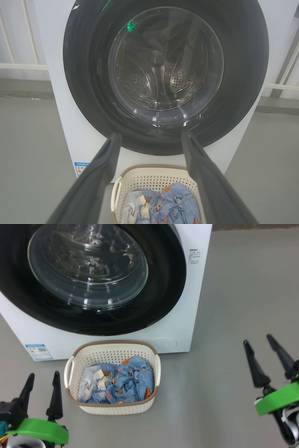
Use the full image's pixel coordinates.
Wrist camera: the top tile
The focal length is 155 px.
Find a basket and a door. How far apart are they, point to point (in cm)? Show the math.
Basket: at (151, 179), depth ≈ 56.1 cm
Door: at (86, 77), depth ≈ 37.1 cm
Difference across the image ≈ 36.6 cm
Depth difference = 56.1 − 37.1 = 19.0 cm
Straight-line distance = √(difference across the image² + depth difference²) = √(36.6² + 19.0²) = 41.2 cm
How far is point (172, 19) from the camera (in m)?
0.344
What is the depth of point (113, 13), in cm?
31.1
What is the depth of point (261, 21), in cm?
30.4
